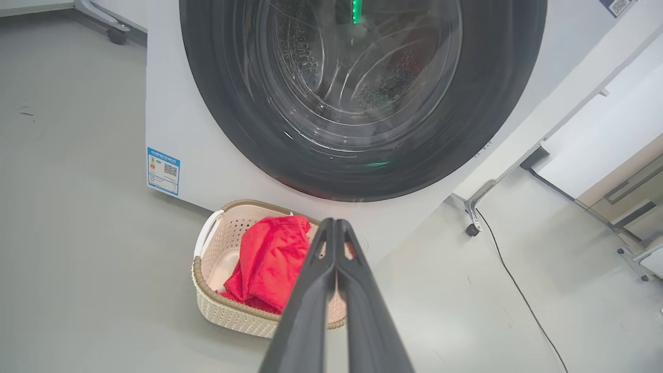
In terms of distance to the camera, between point (x=250, y=216) and point (x=118, y=304) the larger belongs to point (x=250, y=216).
A straight line from point (x=250, y=216) to point (x=83, y=343) would be 30.6 centimeters long.
In camera coordinates, point (x=83, y=343) has a depth of 33.1 centimeters.
